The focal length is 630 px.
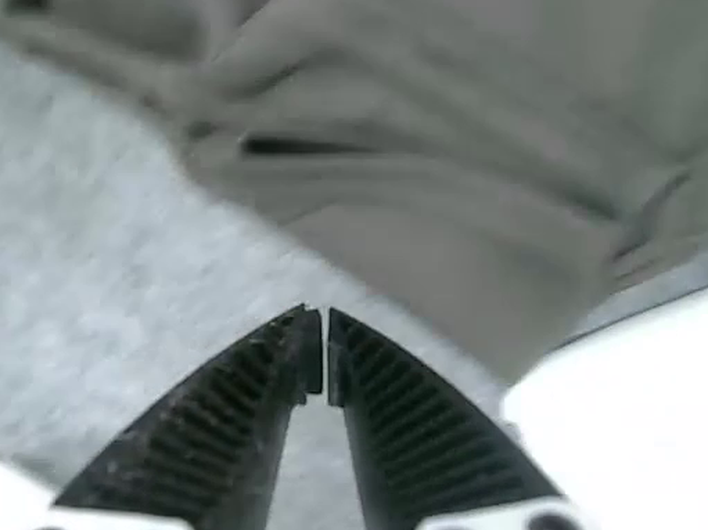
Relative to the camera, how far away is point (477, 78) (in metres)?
0.170

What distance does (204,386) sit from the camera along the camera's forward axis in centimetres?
10.8

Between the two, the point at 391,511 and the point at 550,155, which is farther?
the point at 550,155

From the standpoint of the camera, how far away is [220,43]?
0.558ft

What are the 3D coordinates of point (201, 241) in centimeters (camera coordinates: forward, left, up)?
(20.4, 4.9, 0.8)

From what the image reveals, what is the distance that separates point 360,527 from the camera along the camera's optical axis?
0.271 m

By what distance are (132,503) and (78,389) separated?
176mm

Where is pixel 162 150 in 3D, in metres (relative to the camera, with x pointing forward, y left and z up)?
(0.188, 0.057, 0.035)

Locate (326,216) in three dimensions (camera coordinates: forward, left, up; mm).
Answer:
(195, 9, 15)

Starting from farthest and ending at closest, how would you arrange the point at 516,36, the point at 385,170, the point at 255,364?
the point at 385,170 → the point at 516,36 → the point at 255,364

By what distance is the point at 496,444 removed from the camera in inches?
3.76

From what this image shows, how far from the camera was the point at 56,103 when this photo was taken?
0.183m

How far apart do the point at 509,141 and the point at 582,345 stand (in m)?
0.072

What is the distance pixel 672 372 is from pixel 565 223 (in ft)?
0.179

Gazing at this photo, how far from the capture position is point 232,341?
224 millimetres

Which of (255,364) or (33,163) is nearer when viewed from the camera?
(255,364)

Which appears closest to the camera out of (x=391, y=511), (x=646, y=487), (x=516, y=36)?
(x=391, y=511)

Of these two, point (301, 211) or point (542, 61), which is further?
point (301, 211)

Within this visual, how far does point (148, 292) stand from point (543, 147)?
13.7 cm

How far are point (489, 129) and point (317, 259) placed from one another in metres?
0.068

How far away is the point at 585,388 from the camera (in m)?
0.199

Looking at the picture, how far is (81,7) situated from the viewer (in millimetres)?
170

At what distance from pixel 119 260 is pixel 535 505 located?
167mm
